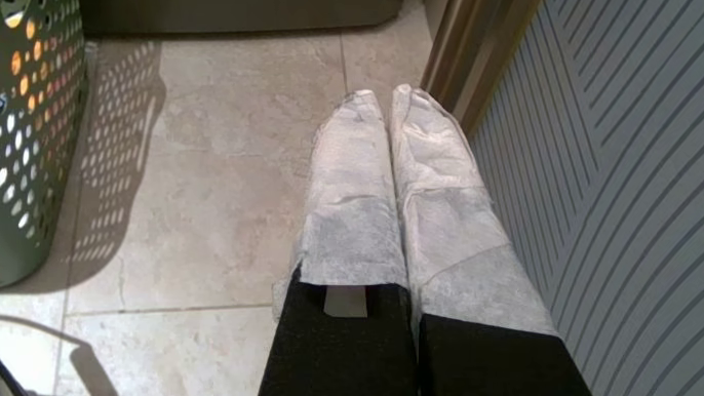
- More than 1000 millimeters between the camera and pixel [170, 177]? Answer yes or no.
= no
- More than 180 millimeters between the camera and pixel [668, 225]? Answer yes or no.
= yes
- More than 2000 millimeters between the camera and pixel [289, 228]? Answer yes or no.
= no
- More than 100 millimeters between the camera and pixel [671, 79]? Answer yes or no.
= yes
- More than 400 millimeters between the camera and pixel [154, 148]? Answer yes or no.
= yes
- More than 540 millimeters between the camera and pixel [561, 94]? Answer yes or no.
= no
